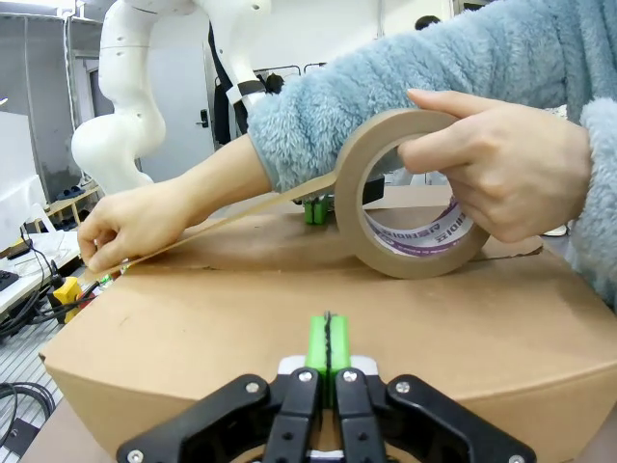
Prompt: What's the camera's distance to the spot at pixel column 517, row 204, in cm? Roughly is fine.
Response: 16 cm.

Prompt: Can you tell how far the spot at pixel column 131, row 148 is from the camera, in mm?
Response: 600 mm.

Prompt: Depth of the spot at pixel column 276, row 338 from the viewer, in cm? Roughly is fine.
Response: 18 cm.

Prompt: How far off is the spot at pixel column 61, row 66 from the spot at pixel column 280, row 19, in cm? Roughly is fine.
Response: 251 cm.

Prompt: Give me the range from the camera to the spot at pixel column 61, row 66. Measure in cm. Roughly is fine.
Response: 249 cm.

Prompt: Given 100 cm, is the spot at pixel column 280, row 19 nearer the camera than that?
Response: No.

